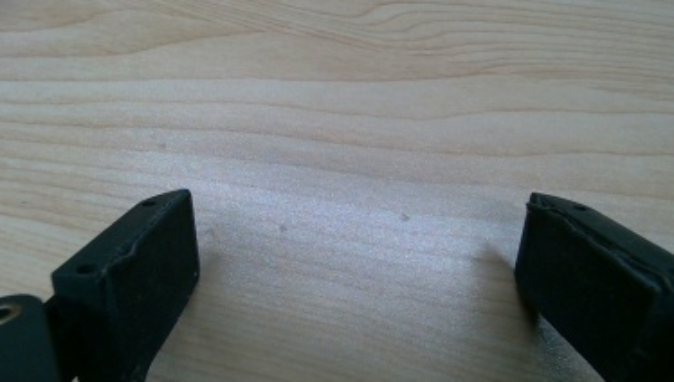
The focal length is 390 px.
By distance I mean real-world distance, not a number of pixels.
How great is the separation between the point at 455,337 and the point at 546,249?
30 millimetres

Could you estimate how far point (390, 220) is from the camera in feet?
0.348

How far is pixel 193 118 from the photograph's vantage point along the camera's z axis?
0.120 meters

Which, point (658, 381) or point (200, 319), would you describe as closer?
point (658, 381)

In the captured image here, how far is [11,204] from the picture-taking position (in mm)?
105

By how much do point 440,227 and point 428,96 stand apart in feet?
0.150

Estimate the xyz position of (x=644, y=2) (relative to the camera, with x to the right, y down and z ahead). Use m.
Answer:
(0.116, -0.071, 0.153)

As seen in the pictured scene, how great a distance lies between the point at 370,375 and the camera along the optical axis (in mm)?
88

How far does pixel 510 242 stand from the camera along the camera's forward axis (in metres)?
0.104

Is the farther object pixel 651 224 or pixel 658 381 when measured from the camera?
pixel 651 224

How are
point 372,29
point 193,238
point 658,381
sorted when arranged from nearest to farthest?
1. point 658,381
2. point 193,238
3. point 372,29

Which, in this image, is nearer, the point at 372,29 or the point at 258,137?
the point at 258,137

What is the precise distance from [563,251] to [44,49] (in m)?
0.167

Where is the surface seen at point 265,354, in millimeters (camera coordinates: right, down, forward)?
(-17, 38, 89)

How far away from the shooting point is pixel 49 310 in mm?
59

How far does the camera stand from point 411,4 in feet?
0.488

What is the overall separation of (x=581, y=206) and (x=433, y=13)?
9.5 cm

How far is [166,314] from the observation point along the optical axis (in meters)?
0.074

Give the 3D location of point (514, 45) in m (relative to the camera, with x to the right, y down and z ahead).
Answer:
(0.062, -0.051, 0.140)

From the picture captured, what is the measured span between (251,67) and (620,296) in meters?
0.116

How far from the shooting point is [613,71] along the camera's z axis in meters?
0.135

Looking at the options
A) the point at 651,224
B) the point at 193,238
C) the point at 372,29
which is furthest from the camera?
the point at 372,29

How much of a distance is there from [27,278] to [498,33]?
6.45 inches
